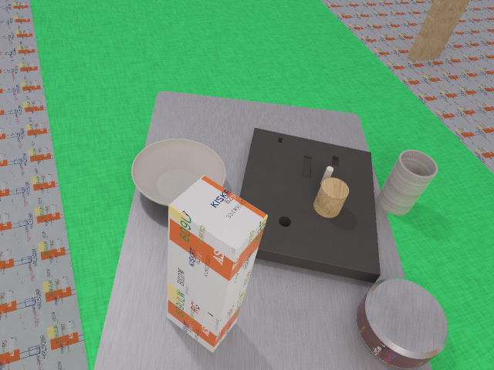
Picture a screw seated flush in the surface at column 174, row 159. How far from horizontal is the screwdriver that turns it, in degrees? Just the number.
54
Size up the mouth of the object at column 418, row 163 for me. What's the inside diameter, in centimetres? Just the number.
4
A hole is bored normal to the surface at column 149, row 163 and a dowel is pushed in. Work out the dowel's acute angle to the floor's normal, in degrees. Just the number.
42
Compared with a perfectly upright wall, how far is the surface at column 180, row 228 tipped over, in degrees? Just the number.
0
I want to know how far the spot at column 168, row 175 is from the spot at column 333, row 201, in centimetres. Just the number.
21
